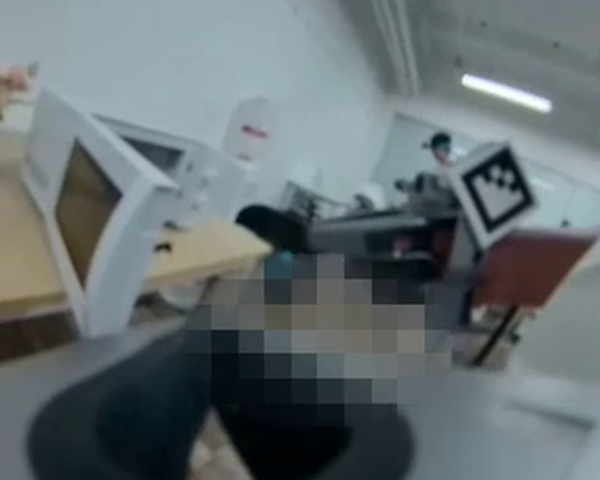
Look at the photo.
(1) Between the spot at (474, 108) and the spot at (336, 151), what's closest to the camera?
Solution: the spot at (336, 151)
(2) Estimate the camera's range to the spot at (389, 68). In m, please.
Solution: ~4.8 meters
(3) From where this photo was taken, how far away is the spot at (429, 70), in m?
Solution: ~5.1 meters
(4) I need to know: is the spot at (178, 49) nearer the camera than the spot at (89, 102) is?
Solution: no
(5) Could you estimate how far the spot at (3, 178) is from the camera, in m?
Solution: ~0.5 meters
(6) The spot at (89, 102) to the spot at (474, 108), how far, in m?
Solution: ~5.6 meters
